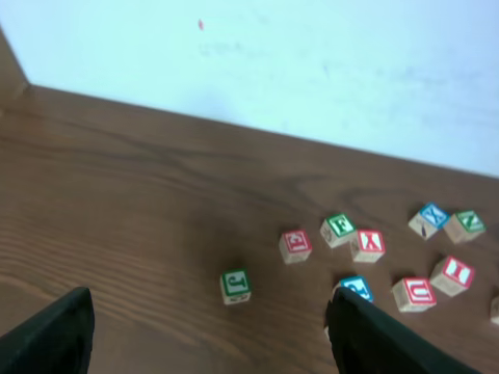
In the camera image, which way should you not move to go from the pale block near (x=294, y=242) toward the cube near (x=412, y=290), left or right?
left
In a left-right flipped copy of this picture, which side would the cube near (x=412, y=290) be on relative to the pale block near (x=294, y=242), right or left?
left
